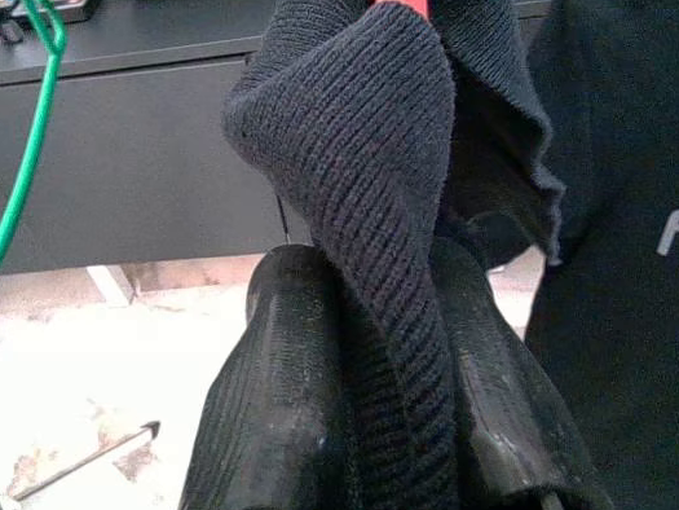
If I drew a straight line from the surface at column 347, row 350 to the surface at column 334, row 297, how long would it be? Answer in inches. Answer in JSON.
Answer:
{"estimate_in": 0.3}
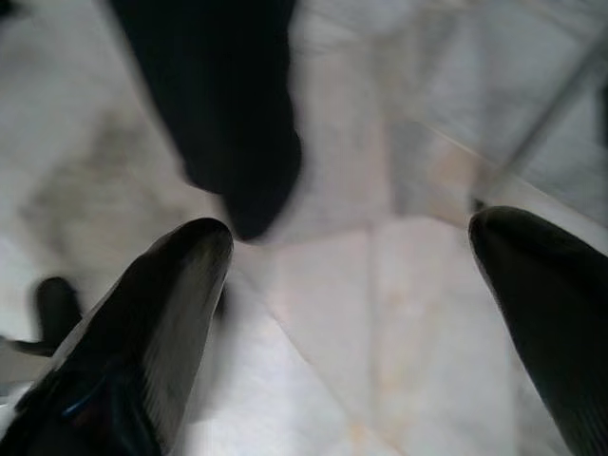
If I drew a straight line from the surface at column 538, row 25 to the surface at column 272, row 394, how long would it be? Answer in inches. Answer in JSON.
Answer:
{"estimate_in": 36.7}
